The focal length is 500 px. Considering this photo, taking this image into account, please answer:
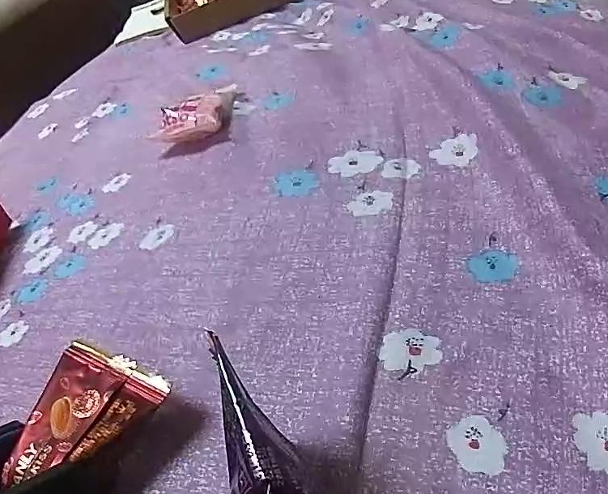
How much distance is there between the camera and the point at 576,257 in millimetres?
165

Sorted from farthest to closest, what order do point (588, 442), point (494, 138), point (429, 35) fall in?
point (429, 35), point (494, 138), point (588, 442)

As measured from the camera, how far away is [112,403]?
0.142 m

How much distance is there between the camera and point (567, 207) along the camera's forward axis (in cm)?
18.6

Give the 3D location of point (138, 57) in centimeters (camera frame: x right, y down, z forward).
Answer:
(-17.5, -22.1, 51.1)

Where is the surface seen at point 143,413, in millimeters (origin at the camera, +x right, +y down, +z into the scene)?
(-50, 50, 143)

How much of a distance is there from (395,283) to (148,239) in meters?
0.129

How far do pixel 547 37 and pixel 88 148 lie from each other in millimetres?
349

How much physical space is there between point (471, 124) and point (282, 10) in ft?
1.104

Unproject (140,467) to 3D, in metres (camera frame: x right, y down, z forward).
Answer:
(-0.055, 0.072, 0.148)

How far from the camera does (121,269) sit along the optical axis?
232 mm

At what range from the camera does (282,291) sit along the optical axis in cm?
19.0

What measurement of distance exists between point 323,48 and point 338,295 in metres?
0.247

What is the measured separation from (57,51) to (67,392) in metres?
1.648

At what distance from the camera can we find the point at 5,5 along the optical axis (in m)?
1.254

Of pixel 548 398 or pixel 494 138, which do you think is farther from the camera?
pixel 494 138

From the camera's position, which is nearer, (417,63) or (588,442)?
(588,442)

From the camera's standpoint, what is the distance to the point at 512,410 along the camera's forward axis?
13.1 cm

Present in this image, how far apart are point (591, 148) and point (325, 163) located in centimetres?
13.3

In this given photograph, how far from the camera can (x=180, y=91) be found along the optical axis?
385 mm

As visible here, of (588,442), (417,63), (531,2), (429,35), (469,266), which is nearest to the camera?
(588,442)

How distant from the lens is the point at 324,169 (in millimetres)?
245

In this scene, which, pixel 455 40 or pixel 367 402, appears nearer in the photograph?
pixel 367 402
